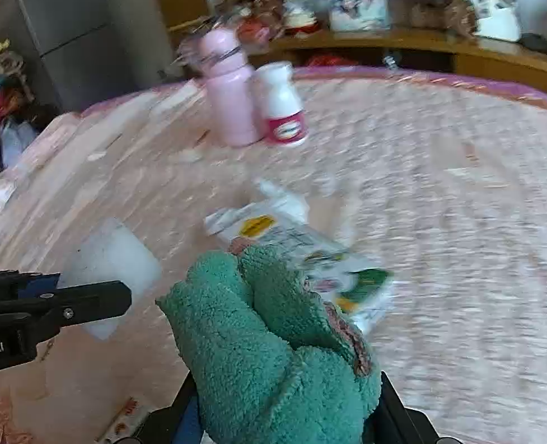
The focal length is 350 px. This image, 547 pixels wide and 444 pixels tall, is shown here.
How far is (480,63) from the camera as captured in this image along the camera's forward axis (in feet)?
3.483

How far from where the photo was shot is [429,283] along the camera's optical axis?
0.780 feet

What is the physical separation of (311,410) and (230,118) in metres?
0.425

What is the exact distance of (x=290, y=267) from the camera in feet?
0.413

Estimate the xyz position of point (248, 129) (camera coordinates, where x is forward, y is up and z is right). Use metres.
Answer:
(0.464, 0.129, -0.034)

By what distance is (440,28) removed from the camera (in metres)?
1.268

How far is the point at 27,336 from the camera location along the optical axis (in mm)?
98

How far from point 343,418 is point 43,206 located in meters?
0.632

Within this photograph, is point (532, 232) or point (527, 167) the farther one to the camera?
point (527, 167)

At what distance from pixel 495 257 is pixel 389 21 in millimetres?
1523

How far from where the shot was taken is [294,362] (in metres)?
0.091

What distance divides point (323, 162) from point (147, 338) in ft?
0.881

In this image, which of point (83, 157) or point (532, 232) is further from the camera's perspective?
point (83, 157)

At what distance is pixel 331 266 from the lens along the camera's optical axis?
0.194 metres

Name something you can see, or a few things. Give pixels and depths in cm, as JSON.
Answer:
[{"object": "milk carton", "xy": [306, 253], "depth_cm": 20.7}, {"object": "bunched green towel", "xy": [278, 365], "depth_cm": 9.0}]

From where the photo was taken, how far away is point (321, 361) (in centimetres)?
8.9

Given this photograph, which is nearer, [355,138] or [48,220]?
[355,138]

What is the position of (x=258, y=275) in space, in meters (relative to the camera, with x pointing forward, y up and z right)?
(0.131, -0.020, -0.006)
